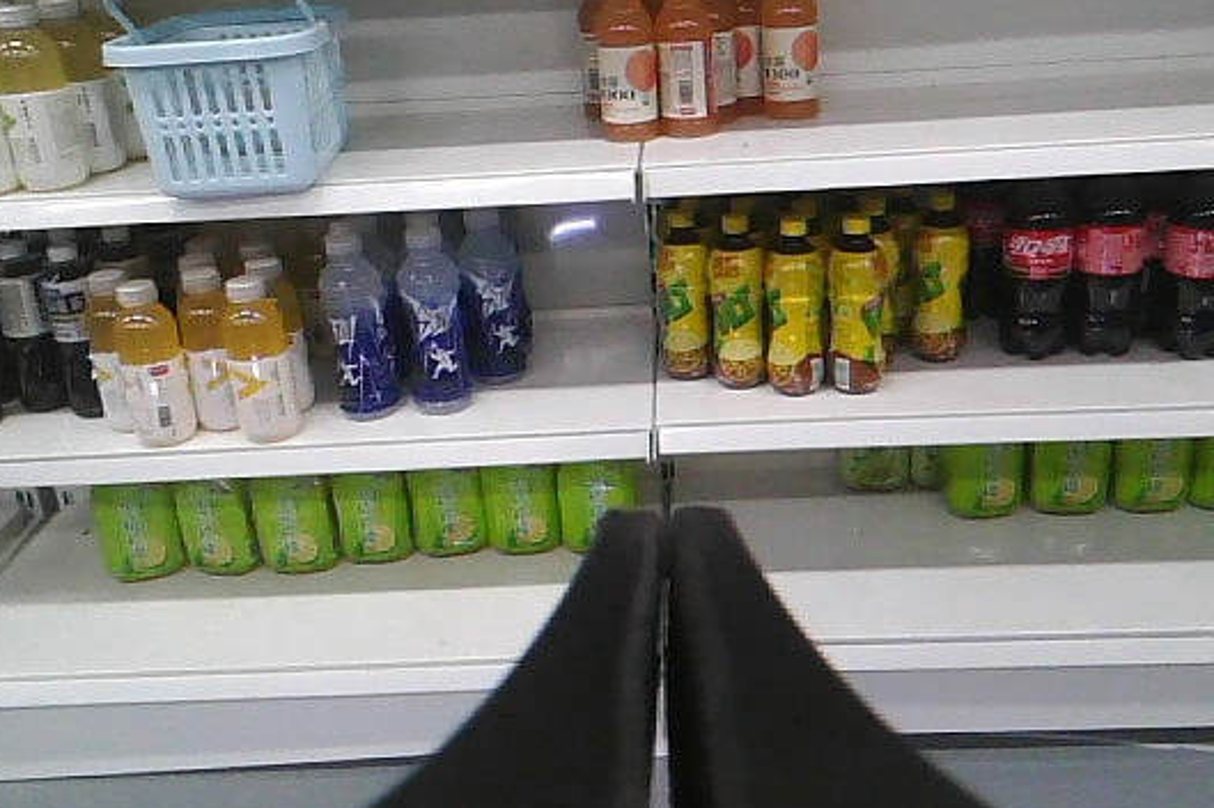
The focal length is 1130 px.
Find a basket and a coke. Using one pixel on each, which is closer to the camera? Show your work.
Basket: at (237, 90), depth ≈ 108.1 cm
Coke: at (1038, 242), depth ≈ 130.5 cm
Compare the depths: 108.1 < 130.5
Closer to the camera: basket
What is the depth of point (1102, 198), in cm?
130.2
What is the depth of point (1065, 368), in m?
1.33
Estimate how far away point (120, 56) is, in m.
1.05
